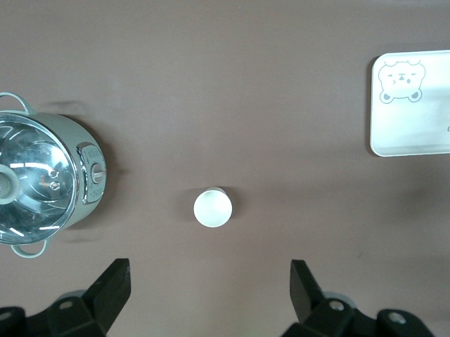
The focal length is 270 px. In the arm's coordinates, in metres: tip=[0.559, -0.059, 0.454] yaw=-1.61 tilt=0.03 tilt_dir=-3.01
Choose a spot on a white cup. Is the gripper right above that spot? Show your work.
White cup: at (213, 207)
Where the gripper would land: (221, 174)
Gap right in the image ≈ -0.017 m
Gap up in the image ≈ -0.055 m
Image right, in the arm's axes = (cos(yaw), sin(yaw)) = (cos(-1.61), sin(-1.61)) = (-0.039, -0.999)
Image up, in the arm's axes = (-sin(yaw), cos(yaw)) = (0.999, -0.039)
Move = gap right × image right + gap up × image up = -0.017 × (-0.039, -0.999) + (-0.055) × (0.999, -0.039) = (-0.054, 0.019) m
Target = tip + move = (0.559, -0.059) + (-0.054, 0.019) = (0.505, -0.040) m
Distance to move = √((-0.054)² + 0.019²) = 0.057 m
Lined up (within 0.02 m)? 0.057 ≥ 0.02, so no
